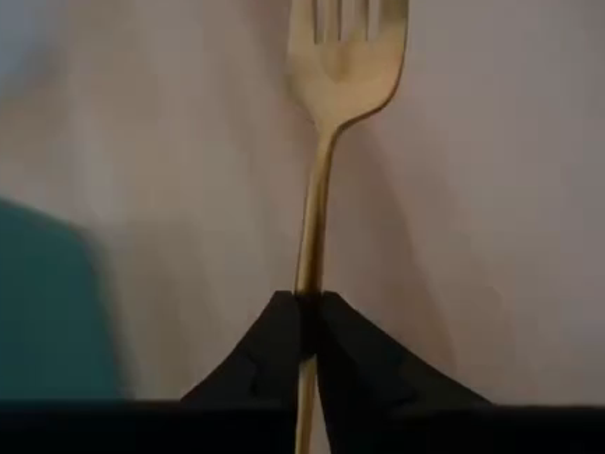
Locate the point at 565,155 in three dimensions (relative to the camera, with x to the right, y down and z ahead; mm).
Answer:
(80, -22, 143)

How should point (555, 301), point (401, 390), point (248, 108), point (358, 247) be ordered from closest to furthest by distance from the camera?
point (401, 390) → point (555, 301) → point (358, 247) → point (248, 108)

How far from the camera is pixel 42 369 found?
0.517 ft

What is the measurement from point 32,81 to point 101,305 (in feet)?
0.405

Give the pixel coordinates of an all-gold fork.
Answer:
[330,138]

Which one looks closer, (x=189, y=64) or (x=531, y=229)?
(x=531, y=229)

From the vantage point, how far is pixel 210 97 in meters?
0.188

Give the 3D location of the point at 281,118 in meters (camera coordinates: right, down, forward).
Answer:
(-0.008, -0.042, 0.177)

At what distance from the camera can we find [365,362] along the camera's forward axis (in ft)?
0.231

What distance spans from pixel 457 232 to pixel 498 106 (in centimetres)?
4.3

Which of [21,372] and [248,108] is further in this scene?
[248,108]

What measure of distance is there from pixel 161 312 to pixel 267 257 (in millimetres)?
53

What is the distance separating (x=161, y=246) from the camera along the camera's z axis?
18.7 centimetres

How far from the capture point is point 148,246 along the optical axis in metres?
0.190

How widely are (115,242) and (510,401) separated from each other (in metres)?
0.163

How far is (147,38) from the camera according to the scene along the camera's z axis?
0.203 m

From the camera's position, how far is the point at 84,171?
0.676ft

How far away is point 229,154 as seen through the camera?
18.2cm
